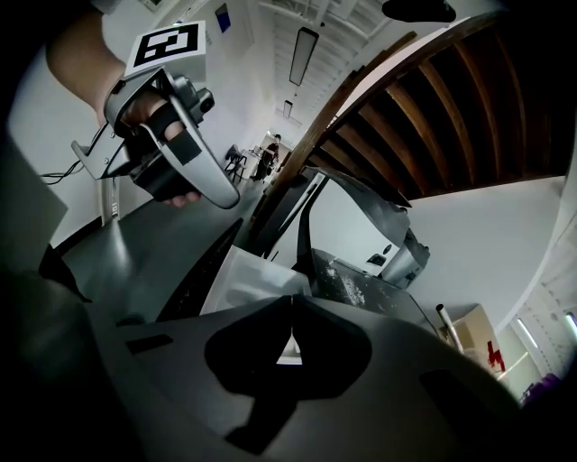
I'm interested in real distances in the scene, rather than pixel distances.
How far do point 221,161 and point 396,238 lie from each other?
3.205 metres

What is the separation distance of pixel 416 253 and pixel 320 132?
139.5cm

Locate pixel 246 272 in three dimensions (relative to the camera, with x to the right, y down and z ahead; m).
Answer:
(-0.070, 0.065, 0.197)

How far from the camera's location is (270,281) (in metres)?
0.218

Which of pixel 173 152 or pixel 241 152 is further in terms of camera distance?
pixel 241 152

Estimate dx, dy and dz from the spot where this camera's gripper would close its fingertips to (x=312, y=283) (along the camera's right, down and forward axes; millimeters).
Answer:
(40, 36, 108)

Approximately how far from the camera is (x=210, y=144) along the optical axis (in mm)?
1844

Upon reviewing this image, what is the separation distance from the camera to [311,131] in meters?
1.228

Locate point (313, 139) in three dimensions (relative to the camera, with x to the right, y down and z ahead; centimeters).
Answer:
(21.9, -94.0, 126.4)

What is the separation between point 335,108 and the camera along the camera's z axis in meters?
1.097

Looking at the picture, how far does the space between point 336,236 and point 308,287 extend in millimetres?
280

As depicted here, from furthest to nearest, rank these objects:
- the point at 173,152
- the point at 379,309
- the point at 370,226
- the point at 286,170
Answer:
the point at 286,170 → the point at 370,226 → the point at 379,309 → the point at 173,152

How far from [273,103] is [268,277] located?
4.520m

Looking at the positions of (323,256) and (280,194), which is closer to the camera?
(323,256)

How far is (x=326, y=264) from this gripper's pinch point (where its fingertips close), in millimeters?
153

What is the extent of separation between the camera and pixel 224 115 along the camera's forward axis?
5.490 feet

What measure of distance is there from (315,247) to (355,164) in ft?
4.311

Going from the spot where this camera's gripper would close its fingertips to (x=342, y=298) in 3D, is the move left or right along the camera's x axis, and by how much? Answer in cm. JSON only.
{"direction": "right", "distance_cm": 8.1}

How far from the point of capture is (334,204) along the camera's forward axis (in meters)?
0.497

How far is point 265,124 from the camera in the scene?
3506 mm

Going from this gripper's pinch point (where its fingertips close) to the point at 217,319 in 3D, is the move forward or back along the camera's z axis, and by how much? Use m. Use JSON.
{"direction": "back", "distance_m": 0.048}

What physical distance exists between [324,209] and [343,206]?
0.081 meters

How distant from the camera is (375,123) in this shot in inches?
31.80

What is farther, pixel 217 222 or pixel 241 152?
pixel 241 152

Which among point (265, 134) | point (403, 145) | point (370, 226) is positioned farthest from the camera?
point (265, 134)

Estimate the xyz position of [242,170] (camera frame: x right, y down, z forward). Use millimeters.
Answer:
(-1201, -1428, 3014)

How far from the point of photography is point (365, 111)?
2.509ft
